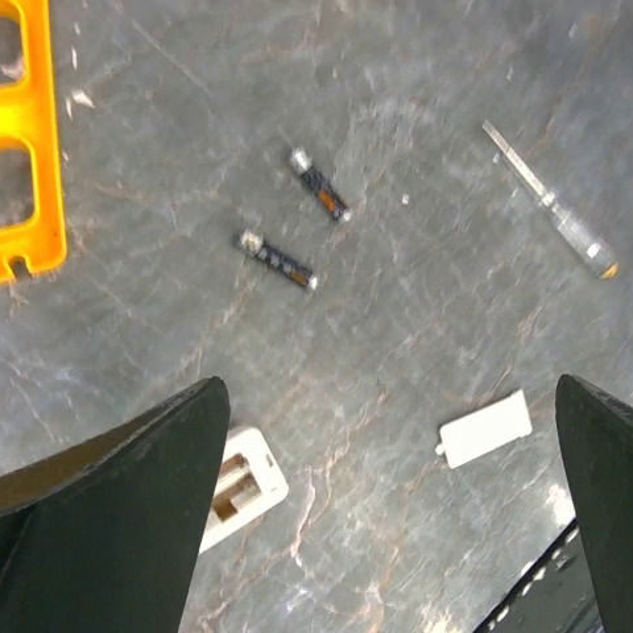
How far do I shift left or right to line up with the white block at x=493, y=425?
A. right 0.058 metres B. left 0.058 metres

A. right 0.058 metres

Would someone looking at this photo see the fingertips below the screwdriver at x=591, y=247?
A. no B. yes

B. yes

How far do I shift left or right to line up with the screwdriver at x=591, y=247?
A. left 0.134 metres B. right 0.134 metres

B. right 0.134 metres

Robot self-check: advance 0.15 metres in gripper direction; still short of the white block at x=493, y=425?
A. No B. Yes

A. No

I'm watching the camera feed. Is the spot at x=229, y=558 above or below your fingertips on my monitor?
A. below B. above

A. below

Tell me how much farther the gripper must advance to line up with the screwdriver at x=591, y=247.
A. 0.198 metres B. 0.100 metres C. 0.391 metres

A. 0.198 metres

